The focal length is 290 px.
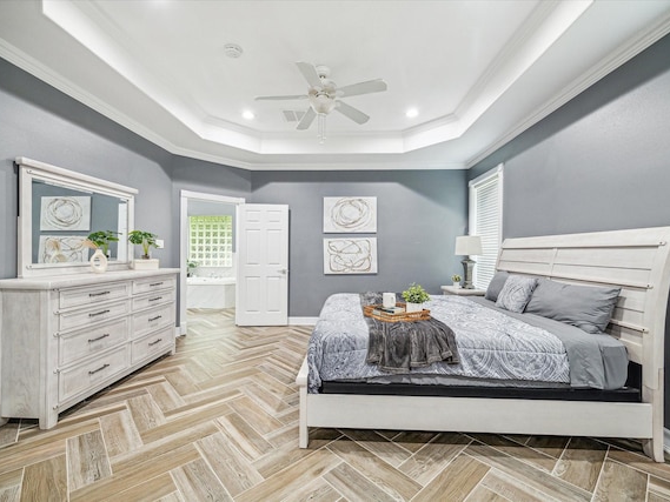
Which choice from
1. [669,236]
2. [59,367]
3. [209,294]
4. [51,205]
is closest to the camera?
[669,236]

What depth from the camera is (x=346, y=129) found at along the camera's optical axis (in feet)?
13.8

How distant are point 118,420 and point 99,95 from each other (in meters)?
2.90

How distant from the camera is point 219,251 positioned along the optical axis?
24.5 feet

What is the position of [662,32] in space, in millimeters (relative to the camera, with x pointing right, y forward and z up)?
(2106, 1849, 1409)

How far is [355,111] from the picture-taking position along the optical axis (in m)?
2.81

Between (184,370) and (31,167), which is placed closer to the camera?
(31,167)

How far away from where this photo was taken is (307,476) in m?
1.59

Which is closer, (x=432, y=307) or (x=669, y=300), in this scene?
(x=669, y=300)

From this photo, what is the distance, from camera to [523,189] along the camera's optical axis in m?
3.26

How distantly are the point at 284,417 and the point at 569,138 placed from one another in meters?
3.40

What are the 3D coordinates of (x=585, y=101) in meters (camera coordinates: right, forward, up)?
(2.12, 2.43, 1.26)

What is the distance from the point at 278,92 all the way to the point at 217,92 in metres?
0.69

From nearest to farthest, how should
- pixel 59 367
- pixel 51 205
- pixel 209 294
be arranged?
pixel 59 367 < pixel 51 205 < pixel 209 294

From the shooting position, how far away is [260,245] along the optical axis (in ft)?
15.4

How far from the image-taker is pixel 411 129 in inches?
164

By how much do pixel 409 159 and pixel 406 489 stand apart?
4.18m

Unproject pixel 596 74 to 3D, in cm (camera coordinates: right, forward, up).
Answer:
(209, 230, 142)

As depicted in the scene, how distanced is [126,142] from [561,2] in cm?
418

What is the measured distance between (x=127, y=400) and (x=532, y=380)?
302 centimetres

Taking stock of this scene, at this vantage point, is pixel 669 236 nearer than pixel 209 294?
Yes

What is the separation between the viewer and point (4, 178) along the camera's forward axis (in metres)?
2.11

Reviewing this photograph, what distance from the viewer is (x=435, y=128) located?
3.94 metres
